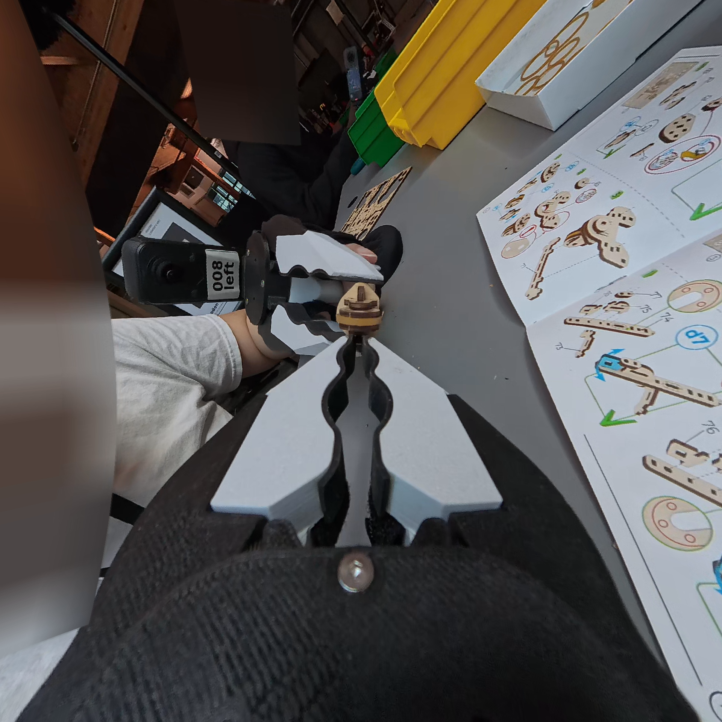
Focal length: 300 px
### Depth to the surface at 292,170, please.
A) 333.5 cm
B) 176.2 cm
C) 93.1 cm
C

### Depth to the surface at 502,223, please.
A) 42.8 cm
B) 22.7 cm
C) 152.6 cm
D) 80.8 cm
B

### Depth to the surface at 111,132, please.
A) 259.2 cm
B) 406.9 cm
B

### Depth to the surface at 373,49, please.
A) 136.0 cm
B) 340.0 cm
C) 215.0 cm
C

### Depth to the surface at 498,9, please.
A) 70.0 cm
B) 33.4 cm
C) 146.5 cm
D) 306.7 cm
B

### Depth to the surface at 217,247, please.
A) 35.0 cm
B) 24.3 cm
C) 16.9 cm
B

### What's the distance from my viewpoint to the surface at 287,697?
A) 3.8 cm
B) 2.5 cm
A

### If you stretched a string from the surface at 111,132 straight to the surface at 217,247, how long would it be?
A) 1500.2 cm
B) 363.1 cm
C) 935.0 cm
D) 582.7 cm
D

